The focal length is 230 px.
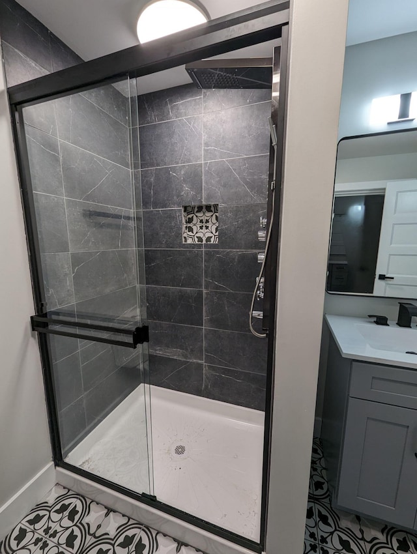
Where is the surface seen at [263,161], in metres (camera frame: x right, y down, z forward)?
(0.37, -0.78, 1.59)

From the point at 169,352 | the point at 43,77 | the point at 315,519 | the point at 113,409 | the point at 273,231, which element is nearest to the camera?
the point at 273,231

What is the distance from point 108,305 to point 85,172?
0.79 metres

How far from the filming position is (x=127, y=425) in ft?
4.65

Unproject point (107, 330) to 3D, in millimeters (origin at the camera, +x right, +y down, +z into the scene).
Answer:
(-503, 264, 1163)

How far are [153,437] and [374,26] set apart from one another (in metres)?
2.88

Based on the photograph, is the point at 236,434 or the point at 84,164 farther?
the point at 236,434

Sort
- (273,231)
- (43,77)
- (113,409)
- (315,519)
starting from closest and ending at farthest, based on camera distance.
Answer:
(273,231), (43,77), (315,519), (113,409)

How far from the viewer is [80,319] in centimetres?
130

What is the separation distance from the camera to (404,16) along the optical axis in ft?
3.92

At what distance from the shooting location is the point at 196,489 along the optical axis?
136 centimetres

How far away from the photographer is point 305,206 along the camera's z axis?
689 millimetres

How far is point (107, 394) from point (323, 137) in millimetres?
1826

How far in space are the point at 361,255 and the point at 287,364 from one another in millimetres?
1129

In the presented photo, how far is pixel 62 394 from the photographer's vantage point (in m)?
1.38

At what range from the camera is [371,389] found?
3.44ft

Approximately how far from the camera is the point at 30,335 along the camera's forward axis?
1210mm

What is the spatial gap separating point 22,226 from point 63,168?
397 mm

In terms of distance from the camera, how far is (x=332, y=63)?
0.62 m

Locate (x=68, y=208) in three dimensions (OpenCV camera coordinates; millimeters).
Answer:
(-798, -389, 1337)

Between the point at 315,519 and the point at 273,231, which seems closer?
the point at 273,231

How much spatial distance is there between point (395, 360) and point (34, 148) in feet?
6.38

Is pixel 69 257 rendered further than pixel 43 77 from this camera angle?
Yes
